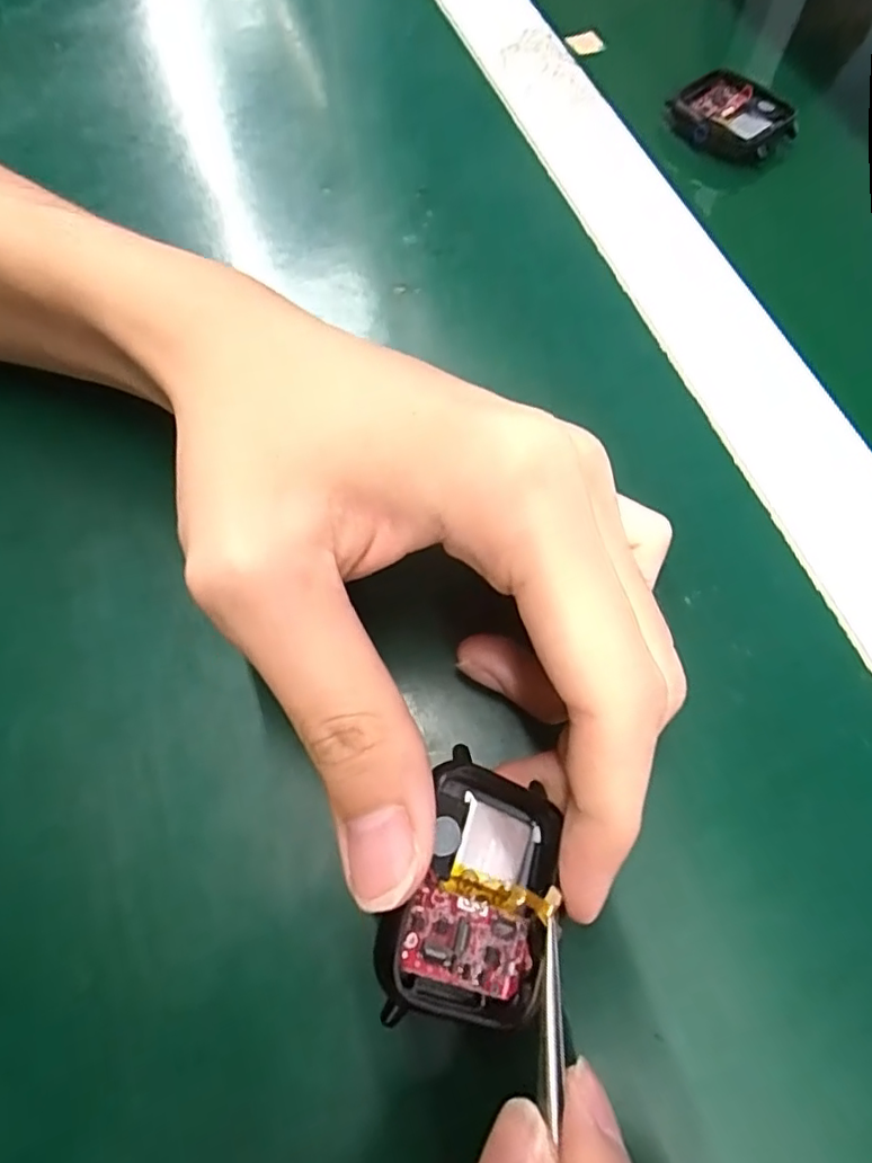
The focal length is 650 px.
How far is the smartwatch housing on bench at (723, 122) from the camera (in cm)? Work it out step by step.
Edge pixels: (687, 85), (794, 138)
Physical size ~ 4.9 cm
Size in the image = sqrt((794 - 687)**2 + (138 - 85)**2) = 119 px
Depth = focal length * physical size / size in the image = 650 * 4.9 / 119 = 26.8 cm
